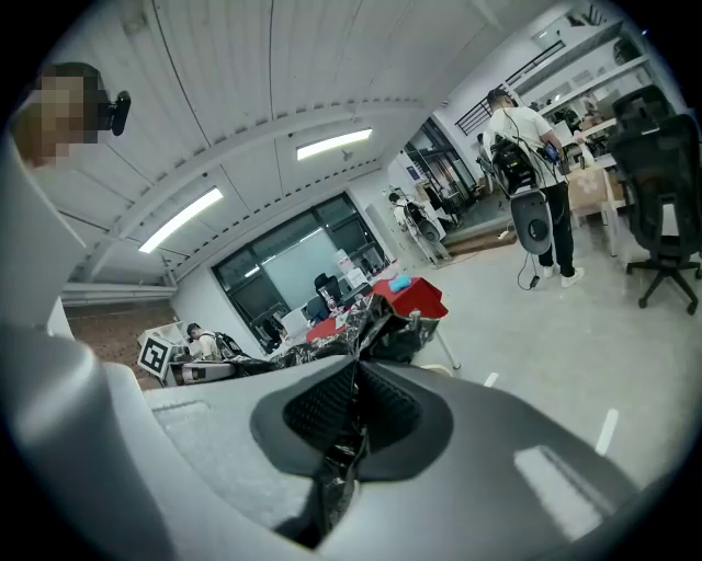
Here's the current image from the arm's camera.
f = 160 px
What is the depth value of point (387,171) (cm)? about 401 cm
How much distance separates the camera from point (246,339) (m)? about 2.86 m
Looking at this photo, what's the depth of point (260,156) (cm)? about 174 cm
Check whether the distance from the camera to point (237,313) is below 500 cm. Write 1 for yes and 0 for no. 1
